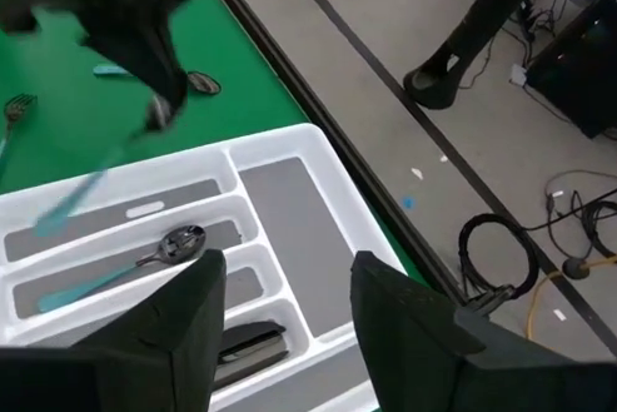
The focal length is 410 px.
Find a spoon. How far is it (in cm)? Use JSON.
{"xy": [182, 242], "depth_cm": 42.1}
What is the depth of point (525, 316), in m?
1.46
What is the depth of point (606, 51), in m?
1.81
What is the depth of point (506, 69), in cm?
218.0
